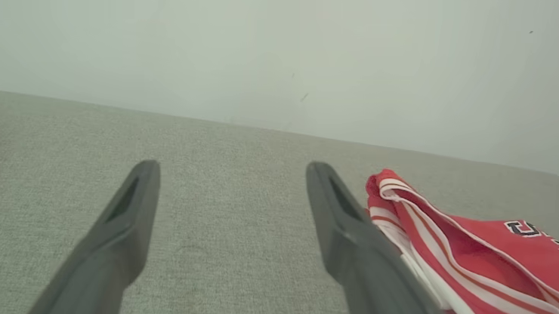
Question: what is distance of the spot at pixel x=545, y=243 to the camera
(A) 0.18 m
(B) 0.57 m
(C) 0.32 m
Answer: C

Question: How far is the jersey @ x=529, y=296 from where the picture was taken?
(A) 0.15 m
(B) 0.23 m
Answer: B

Question: How far from the camera would you say the spot at pixel x=332, y=240 is?
(A) 0.18 m
(B) 0.09 m
(C) 0.36 m
Answer: B

Question: what is the distance from camera to the spot at pixel x=288, y=125 minus the distance to the spot at pixel x=506, y=278
(A) 0.45 m
(B) 0.22 m
Answer: A

Question: How far back from the lens is the spot at pixel x=414, y=50?
(A) 2.70 m
(B) 5.36 m
(C) 0.68 m
(D) 1.36 m
Answer: C

Question: How far off is the spot at pixel x=503, y=111 from whoever took this picture?
(A) 1.73 m
(B) 3.78 m
(C) 0.79 m
(D) 0.36 m
Answer: C

Question: In this picture, how far from the camera is the spot at pixel x=374, y=92?
(A) 0.41 m
(B) 1.20 m
(C) 0.70 m
Answer: C

